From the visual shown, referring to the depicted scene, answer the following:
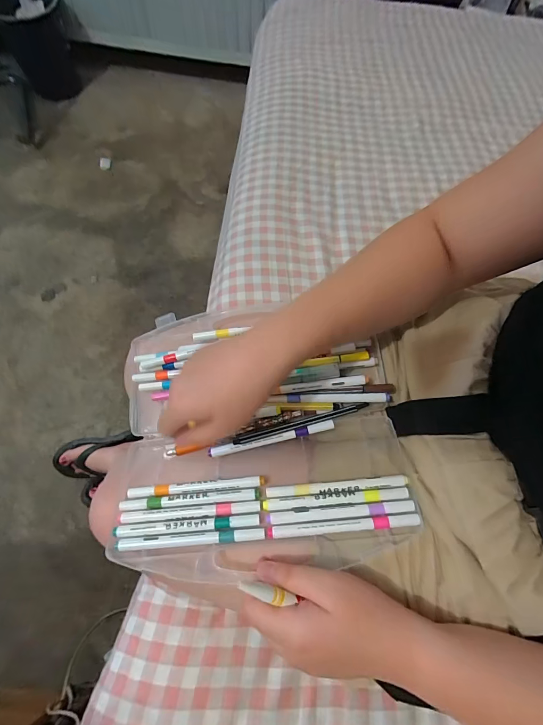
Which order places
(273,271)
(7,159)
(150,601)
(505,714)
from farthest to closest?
(7,159) > (273,271) > (150,601) > (505,714)

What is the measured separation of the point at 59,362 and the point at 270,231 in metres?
0.677

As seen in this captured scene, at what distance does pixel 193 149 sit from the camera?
48.99 inches

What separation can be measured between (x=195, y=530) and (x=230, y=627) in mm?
134

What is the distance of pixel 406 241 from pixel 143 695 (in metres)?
0.475

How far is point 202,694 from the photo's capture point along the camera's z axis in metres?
0.313

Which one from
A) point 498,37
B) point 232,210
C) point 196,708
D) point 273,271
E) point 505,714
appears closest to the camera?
point 505,714

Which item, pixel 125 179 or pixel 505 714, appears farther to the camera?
pixel 125 179

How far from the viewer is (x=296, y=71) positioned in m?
0.798

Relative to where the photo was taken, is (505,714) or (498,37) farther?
(498,37)

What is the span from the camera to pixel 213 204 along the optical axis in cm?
116.8

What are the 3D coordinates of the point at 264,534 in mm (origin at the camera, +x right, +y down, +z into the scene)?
(-6, 154, 299)

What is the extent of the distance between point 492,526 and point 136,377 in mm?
359

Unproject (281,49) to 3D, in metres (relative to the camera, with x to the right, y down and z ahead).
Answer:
(0.026, -0.784, 0.839)

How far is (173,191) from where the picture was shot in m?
1.157

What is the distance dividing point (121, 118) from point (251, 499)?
1.514 meters

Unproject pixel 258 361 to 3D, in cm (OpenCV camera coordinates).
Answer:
(-1.0, -0.1, 26.0)

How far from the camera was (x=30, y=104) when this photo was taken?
1186 millimetres

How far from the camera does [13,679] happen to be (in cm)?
61.9

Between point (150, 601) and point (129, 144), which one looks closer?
point (150, 601)

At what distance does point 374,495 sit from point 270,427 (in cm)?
11.7

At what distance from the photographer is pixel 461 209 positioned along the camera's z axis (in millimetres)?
273

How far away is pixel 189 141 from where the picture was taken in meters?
1.236
